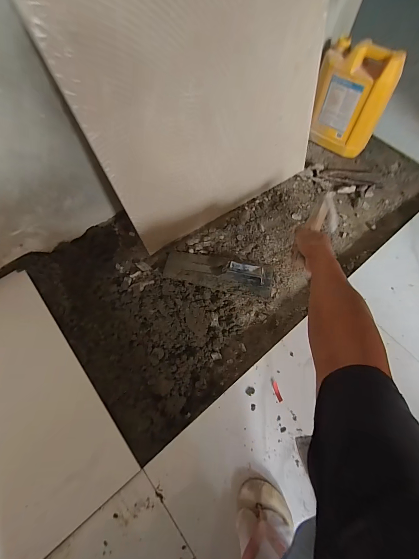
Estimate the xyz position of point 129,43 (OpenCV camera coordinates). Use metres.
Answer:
(-0.134, -0.397, 0.436)

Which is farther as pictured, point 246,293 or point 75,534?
point 246,293

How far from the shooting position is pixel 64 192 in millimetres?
606

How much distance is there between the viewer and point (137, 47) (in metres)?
0.44

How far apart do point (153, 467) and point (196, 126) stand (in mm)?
732

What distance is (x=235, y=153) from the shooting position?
69.6cm

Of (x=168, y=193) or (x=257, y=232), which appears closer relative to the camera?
(x=168, y=193)

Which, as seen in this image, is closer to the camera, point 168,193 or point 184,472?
point 184,472

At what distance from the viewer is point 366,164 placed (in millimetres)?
955

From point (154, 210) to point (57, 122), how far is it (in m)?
0.26

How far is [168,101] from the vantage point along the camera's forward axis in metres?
0.53

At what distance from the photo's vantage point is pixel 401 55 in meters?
0.71

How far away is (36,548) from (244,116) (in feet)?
3.20

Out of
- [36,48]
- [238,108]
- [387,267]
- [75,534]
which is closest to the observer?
[36,48]

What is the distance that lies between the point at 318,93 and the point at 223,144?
49.0cm

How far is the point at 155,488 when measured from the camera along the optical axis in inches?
19.28

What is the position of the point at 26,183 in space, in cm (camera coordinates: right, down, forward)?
(-38.0, -20.0, 53.7)

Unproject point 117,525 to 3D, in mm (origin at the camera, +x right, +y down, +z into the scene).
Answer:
(-168, 447, 467)

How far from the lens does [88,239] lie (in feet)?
2.45

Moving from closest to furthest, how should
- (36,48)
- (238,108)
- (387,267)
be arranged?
(36,48) → (238,108) → (387,267)

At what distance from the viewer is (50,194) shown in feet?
1.93

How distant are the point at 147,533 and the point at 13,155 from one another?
737mm
